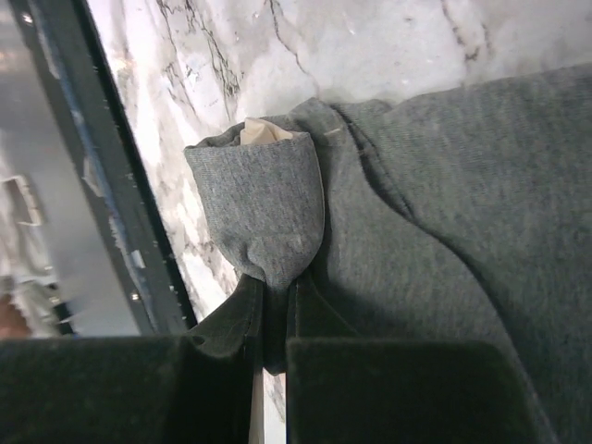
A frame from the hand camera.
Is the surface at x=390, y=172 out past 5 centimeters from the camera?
Yes
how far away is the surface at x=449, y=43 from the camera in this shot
Approximately 9 centimeters
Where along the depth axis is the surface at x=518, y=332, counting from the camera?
Approximately 9 centimeters
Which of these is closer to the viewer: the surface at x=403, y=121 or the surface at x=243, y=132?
The surface at x=403, y=121
